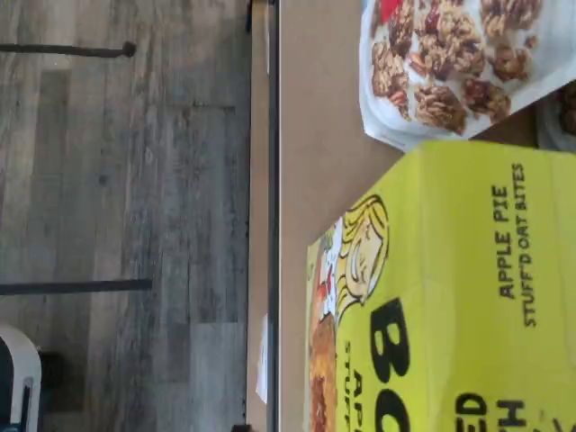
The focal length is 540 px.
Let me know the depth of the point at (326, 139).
30.1 centimeters.
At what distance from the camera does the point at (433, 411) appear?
12.3 centimeters.
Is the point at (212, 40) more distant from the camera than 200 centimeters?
No.
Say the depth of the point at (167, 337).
96.4 centimeters.
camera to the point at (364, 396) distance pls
16.0 centimeters.
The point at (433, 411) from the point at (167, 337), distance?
89.3 centimeters.
